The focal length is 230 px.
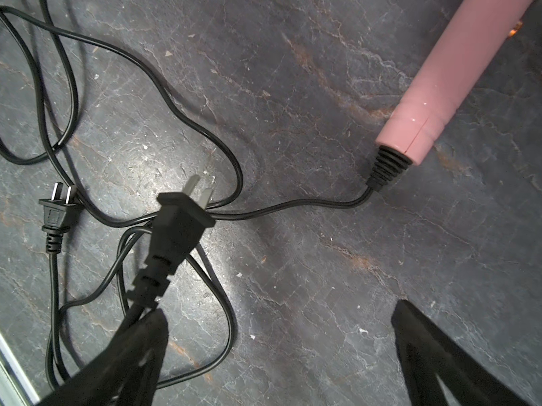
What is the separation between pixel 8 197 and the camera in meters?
0.22

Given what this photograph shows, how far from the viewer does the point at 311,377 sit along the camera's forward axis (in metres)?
0.20

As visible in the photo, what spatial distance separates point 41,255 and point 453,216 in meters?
0.36

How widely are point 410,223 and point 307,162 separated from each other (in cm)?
9.5

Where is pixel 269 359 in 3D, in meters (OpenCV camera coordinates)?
(-0.002, 0.129, 0.204)

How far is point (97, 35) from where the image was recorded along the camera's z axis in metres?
0.19

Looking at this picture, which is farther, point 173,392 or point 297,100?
point 173,392

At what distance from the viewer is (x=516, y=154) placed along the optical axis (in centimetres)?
16.8

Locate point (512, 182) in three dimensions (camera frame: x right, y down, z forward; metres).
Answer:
(0.185, -0.015, 0.170)

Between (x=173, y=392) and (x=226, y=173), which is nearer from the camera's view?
(x=226, y=173)

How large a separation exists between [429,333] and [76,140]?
0.907 feet

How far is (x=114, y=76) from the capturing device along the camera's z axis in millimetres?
196

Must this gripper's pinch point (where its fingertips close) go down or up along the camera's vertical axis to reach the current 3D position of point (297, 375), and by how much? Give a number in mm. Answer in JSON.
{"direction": "down", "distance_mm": 92}

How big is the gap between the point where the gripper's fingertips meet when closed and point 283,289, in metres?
0.10

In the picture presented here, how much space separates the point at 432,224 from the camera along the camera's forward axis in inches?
7.06

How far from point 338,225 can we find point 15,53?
1.044 ft

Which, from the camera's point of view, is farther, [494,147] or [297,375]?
[297,375]

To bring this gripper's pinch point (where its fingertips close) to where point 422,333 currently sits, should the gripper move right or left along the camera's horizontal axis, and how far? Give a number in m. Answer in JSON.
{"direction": "right", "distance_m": 0.048}

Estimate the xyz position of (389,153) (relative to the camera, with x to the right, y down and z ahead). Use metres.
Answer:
(0.083, -0.033, 0.157)

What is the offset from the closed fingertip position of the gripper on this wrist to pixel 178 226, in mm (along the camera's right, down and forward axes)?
(-42, -39, 2)

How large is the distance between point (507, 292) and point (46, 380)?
1.381 ft

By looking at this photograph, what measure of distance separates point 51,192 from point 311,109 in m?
0.24

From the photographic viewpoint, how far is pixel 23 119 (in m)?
0.21

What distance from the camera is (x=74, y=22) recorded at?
195 millimetres

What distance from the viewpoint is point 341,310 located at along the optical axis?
0.19 m
